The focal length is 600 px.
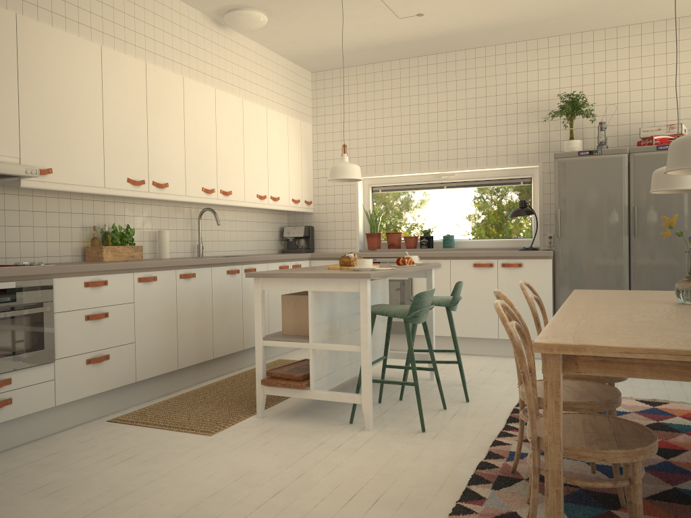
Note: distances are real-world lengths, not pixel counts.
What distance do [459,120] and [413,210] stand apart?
1.03m

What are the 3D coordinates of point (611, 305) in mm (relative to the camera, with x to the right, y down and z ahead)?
(1058, 204, 2378)

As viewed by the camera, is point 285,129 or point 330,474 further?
point 285,129

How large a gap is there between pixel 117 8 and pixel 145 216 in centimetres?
151

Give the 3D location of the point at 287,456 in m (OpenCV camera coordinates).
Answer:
(-0.28, 0.98, 2.90)

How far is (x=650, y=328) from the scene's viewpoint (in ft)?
5.77

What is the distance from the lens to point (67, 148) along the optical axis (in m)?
3.60

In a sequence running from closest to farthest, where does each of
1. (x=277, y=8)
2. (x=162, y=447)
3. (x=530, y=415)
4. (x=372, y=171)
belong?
(x=530, y=415)
(x=162, y=447)
(x=277, y=8)
(x=372, y=171)

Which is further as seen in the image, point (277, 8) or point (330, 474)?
point (277, 8)

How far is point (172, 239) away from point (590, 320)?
3733mm

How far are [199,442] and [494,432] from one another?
1.56 meters

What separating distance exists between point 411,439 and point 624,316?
4.73ft

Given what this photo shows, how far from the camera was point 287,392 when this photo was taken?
11.4ft

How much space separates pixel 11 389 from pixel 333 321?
176cm

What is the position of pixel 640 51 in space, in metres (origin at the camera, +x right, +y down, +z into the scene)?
(2.57, -1.77, 5.22)

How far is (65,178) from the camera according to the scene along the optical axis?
3.58 meters

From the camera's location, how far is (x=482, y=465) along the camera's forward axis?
2.66 metres

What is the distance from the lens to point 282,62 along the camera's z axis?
5.97m

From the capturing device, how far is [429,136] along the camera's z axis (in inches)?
236

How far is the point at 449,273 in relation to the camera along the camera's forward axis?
5389 millimetres

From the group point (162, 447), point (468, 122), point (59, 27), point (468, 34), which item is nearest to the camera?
point (162, 447)

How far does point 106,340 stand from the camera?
357 cm

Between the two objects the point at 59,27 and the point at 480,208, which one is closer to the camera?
the point at 59,27
